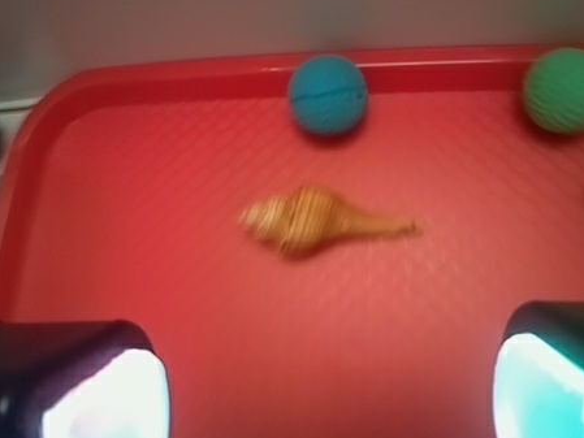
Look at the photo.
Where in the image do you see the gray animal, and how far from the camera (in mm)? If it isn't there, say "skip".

skip

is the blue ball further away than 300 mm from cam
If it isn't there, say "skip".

no

